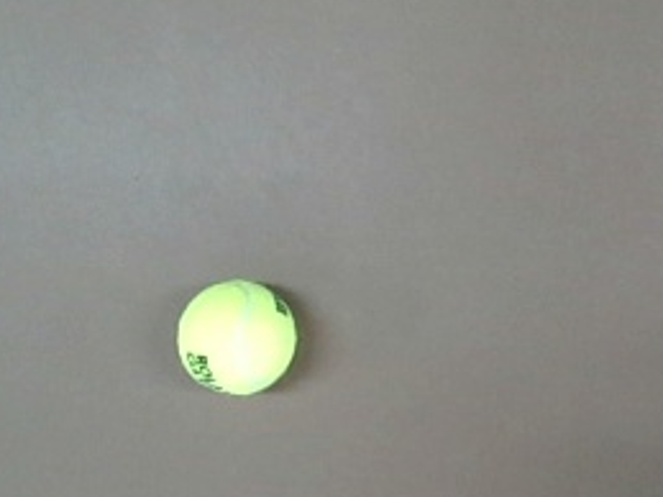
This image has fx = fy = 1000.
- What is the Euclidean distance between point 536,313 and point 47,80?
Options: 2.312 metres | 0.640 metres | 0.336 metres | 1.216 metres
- 0.336 metres
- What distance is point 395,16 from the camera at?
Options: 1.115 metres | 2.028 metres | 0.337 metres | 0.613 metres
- 0.613 metres
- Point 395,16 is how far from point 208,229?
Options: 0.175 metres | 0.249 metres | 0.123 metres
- 0.175 metres
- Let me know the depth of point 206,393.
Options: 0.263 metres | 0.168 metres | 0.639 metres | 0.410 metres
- 0.639 metres
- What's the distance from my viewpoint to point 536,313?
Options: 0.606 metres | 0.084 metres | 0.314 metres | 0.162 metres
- 0.606 metres
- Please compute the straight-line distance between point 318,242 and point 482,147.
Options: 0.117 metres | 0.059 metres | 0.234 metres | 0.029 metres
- 0.117 metres
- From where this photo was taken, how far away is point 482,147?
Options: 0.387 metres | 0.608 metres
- 0.608 metres
